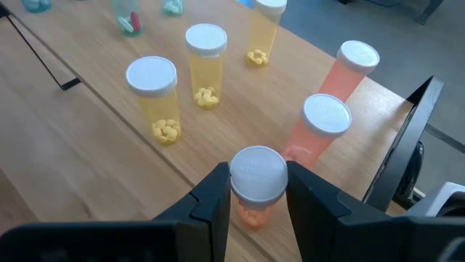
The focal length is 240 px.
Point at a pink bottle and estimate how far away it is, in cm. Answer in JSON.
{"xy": [357, 57], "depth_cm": 15.5}
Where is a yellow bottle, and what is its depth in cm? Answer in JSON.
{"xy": [150, 72], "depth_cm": 12.7}
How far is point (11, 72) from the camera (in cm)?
37.0
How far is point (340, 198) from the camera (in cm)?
6.9
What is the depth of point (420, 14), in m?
2.383
